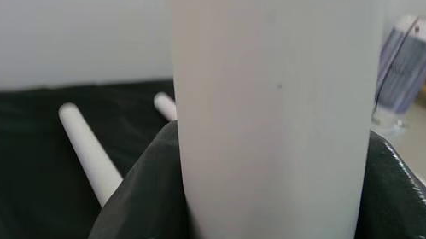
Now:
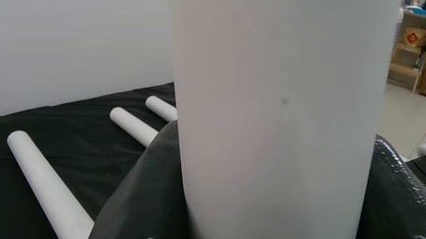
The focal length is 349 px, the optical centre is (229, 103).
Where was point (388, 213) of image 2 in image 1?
on the gripper
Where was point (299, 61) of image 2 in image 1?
out of view
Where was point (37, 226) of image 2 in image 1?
[86, 203]
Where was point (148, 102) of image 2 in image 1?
hidden
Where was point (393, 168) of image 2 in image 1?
on the gripper
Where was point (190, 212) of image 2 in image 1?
on the gripper
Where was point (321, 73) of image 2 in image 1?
out of view
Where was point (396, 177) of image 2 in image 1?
on the gripper
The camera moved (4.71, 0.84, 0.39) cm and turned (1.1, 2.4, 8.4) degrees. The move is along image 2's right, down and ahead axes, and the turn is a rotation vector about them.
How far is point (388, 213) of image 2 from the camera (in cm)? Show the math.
In image 1: it moves with the camera, so can't triangulate
Estimated depth ≈ 5.8 cm
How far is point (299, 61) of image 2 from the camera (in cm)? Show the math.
In image 1: out of view, so can't triangulate
Estimated depth ≈ 5.2 cm
